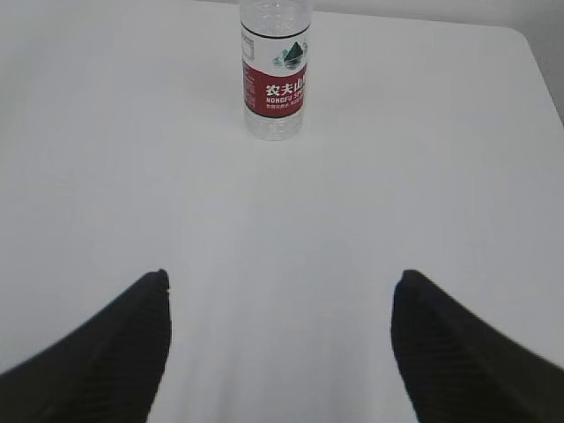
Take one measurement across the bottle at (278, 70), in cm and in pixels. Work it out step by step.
True span ≈ 5.8 cm
Edges: (243, 70), (306, 70)
Span in pixels = 306 - 243 = 63 px
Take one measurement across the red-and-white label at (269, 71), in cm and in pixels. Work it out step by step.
True span ≈ 5.7 cm
Edges: (244, 71), (305, 71)
Span in pixels = 305 - 244 = 61 px
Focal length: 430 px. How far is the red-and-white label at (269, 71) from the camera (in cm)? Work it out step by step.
Distance from the camera = focal length × true span / span in pixels = 430 × 5.7 / 61 = 40.2 cm
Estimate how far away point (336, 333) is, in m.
0.337
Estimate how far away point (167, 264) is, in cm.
36.8
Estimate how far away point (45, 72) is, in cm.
51.2
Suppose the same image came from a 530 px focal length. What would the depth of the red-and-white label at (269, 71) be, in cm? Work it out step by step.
Distance from the camera = focal length × true span / span in pixels = 530 × 5.7 / 61 = 49.5 cm
